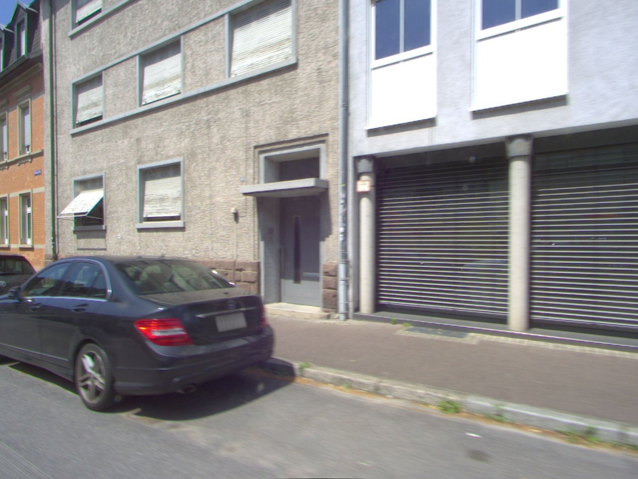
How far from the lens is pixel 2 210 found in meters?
16.7

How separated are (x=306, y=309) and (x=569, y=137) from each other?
16.8 ft

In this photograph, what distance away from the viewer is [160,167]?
10451mm

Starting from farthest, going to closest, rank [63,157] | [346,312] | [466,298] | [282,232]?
[63,157], [282,232], [346,312], [466,298]

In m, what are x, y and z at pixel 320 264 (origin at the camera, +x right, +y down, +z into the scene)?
(0.04, 0.49, 7.93)

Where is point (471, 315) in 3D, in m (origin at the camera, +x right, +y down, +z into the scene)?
(2.52, 1.20, 6.43)

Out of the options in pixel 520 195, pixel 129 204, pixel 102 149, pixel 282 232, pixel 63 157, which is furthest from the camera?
pixel 63 157

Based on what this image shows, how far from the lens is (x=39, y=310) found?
14.1ft

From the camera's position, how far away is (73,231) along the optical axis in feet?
42.1

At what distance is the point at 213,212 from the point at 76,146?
6843 mm

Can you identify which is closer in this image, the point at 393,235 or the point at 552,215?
the point at 552,215

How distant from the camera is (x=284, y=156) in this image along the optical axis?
8.18 meters

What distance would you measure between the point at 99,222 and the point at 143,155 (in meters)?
3.28

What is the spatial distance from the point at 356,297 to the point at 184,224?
489 cm

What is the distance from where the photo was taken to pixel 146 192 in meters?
10.8

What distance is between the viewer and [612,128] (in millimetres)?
5202

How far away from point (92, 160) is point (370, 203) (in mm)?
9606

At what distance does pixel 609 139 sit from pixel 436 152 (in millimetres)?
2306

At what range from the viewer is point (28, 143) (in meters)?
15.5

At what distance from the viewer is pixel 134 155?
1087 centimetres

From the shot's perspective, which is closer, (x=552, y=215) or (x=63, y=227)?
(x=552, y=215)

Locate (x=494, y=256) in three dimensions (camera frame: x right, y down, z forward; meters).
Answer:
(2.78, 0.26, 6.20)

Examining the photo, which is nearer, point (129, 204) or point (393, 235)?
point (393, 235)
